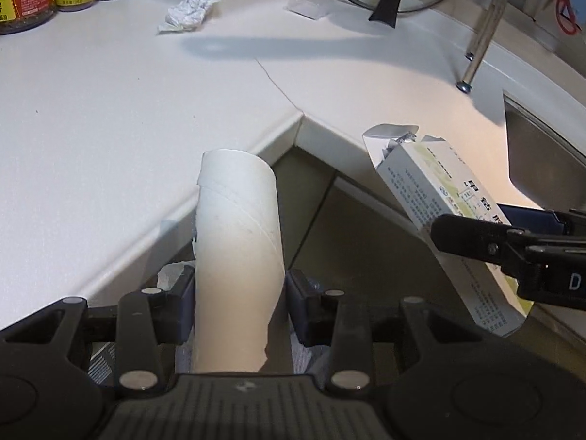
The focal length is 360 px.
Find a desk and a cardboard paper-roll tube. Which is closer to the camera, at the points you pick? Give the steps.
Desk: at (60, 134), depth: about 26.5 cm
Cardboard paper-roll tube: at (236, 249), depth: about 13.9 cm
Compare the depths: 13.9 < 26.5
Answer: cardboard paper-roll tube
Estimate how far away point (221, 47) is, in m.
0.408
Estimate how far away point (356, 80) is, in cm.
41.2
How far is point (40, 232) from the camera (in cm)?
20.1
